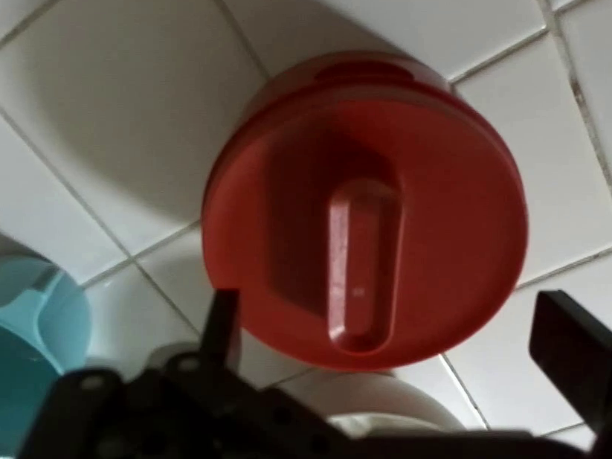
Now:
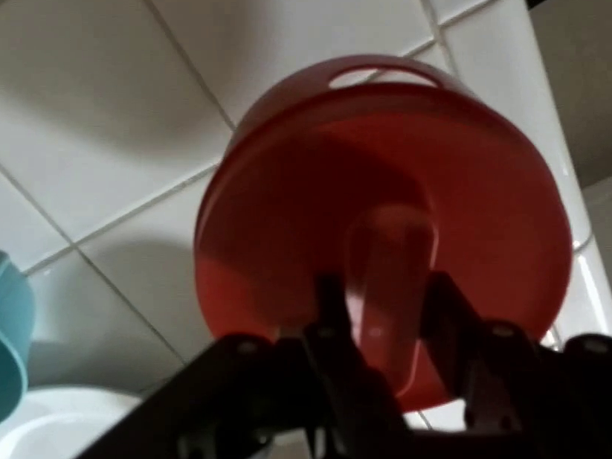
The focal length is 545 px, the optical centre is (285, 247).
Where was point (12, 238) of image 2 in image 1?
[70, 249]
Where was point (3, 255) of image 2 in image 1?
[56, 270]
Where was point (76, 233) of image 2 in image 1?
[134, 246]
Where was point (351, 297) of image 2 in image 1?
moved
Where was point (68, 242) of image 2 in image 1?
[127, 255]
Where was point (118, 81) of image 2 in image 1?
[180, 82]
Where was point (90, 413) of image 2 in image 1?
hidden
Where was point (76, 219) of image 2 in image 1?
[135, 232]
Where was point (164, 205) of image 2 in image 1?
hidden
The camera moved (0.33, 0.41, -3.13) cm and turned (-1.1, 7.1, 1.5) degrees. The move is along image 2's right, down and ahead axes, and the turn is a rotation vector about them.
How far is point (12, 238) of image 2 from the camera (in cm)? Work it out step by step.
Same point in image 1: (70, 249)
Lens distortion: small
With the camera's turn undone = (70, 249) rotated by (1.1, -7.1, -1.5) degrees = (-13, 245)
Parallax in x = -13 - 12 = -25 px
Pixels from centre = -13 - 285 = -298 px
Depth = (focal length · move right - pixels from centre · move ahead) / parallax = (545 · 0.33 - (-298) · (-3.13)) / (-25) = (179.85 - 932.74) / (-25) = -752.89 / (-25) = 30.1 cm
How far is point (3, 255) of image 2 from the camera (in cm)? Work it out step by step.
Same point in image 1: (56, 270)
Lens distortion: small
With the camera's turn undone = (56, 270) rotated by (1.1, -7.1, -1.5) degrees = (-27, 268)
Parallax in x = -27 - 3 = -30 px
Pixels from centre = -27 - 285 = -312 px
Depth = (focal length · move right - pixels from centre · move ahead) / parallax = (545 · 0.33 - (-312) · (-3.13)) / (-30) = (179.85 - 976.56) / (-30) = -796.71 / (-30) = 26.6 cm
